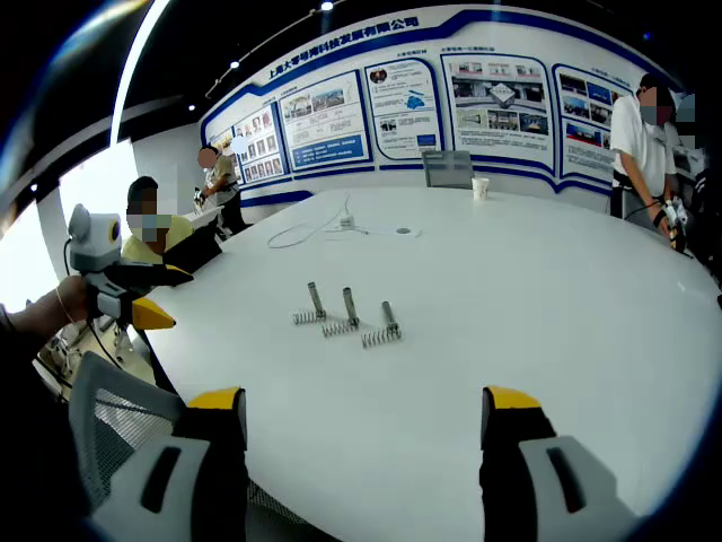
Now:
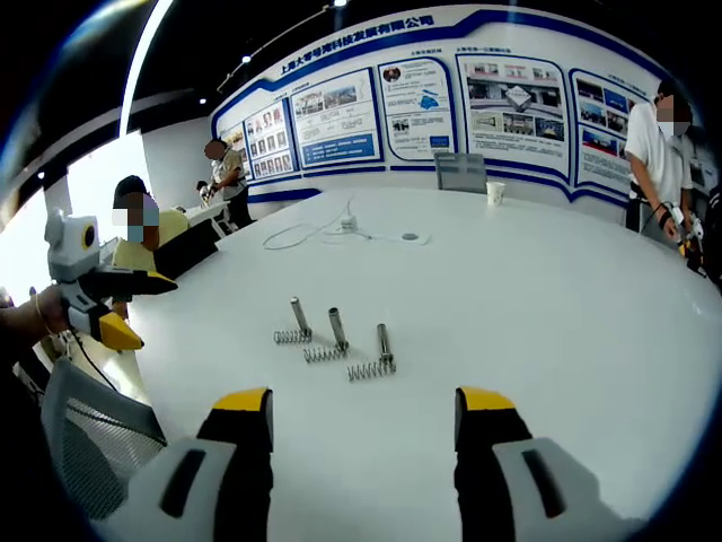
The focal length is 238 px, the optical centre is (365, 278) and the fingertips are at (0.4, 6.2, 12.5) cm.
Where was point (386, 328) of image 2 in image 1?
[389, 305]
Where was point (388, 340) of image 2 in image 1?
[392, 314]
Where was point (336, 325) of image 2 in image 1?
[349, 303]
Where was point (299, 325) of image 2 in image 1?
[315, 307]
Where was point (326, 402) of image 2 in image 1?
[345, 366]
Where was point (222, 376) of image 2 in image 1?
[243, 359]
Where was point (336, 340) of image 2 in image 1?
[349, 316]
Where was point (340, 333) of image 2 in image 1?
[352, 310]
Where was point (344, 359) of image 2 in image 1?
[357, 331]
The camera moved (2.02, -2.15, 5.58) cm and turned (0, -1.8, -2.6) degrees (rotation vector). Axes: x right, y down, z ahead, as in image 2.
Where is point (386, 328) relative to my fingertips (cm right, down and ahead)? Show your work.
In image 1: (389, 305)
Lens distortion: small
Without the rotation = (389, 305) rotated by (0, 1.8, 2.6) degrees = (395, 306)
Parallax in y = 306 - 328 = -22 px
Pixels from centre = 306 - 278 = 28 px
Depth = (focal length * move down - pixels from centre * move ahead) / parallax = (238 * (-2.15) - 28 * 5.58) / (-22) = (-511.7 - 156.24) / (-22) = -667.94 / (-22) = 30.4 cm
Right of the camera = (x - centre x) * depth / focal length = (386 - 365) * 30.4 / 238 = 2.7 cm
Down from the camera = (y - centre y) * depth / focal length = (328 - 278) * 30.4 / 238 = 6.4 cm
Offset = (right, down, depth) - fingertips = (2.7, 6.4, 30.4) - (0.4, 6.2, 12.5) = (2.3, 0.2, 17.9) cm
Is that point where the fingertips would close? no
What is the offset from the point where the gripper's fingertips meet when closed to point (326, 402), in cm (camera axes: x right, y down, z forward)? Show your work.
In image 1: (345, 366)
Lens distortion: too large to triangulate
Depth: about 21.8 cm
Right of the camera: about -4.0 cm
Down from the camera: about 12.7 cm
Offset = (right, down, depth) - fingertips = (-4.0, 12.7, 21.8) - (0.4, 6.2, 12.5) = (-4.4, 6.5, 9.3) cm
Is that point where the fingertips would close? no
